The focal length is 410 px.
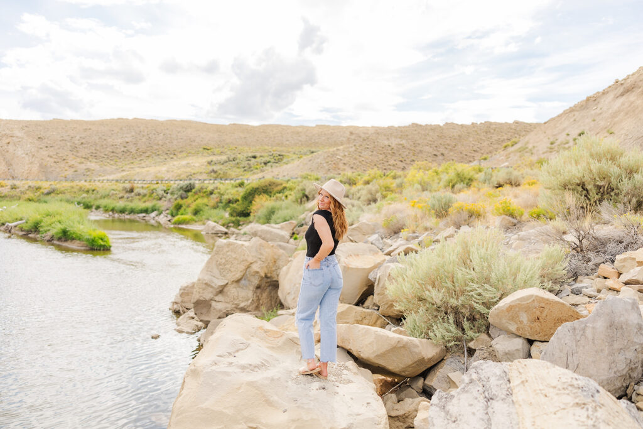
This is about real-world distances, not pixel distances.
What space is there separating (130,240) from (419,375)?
16.3 metres

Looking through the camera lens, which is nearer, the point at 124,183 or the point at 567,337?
the point at 567,337

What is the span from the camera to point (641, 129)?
861 inches

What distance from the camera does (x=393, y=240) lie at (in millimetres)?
10398

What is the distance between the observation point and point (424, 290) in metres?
5.03

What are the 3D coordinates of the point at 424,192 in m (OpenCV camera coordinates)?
(3.89, -0.83, 15.54)

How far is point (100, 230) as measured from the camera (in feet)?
57.7

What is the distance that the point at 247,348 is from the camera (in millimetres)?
4195

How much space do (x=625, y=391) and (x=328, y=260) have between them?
2498 mm

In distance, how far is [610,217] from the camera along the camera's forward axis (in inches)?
269

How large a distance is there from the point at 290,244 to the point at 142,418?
835 cm

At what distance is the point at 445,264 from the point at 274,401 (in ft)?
8.67

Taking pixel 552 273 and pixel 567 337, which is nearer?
pixel 567 337

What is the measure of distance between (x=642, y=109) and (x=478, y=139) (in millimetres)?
24708

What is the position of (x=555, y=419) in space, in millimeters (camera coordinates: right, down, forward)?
(1254, 1101, 2211)

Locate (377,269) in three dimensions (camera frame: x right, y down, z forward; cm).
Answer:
(87, 86, 648)

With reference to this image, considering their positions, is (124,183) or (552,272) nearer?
(552,272)

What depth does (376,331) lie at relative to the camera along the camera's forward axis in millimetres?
4500

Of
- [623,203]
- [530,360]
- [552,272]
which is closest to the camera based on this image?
[530,360]

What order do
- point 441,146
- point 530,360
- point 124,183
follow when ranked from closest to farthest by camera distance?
point 530,360
point 124,183
point 441,146

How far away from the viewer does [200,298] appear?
28.7 ft

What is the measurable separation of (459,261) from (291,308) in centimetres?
359

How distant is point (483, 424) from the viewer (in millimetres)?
2486
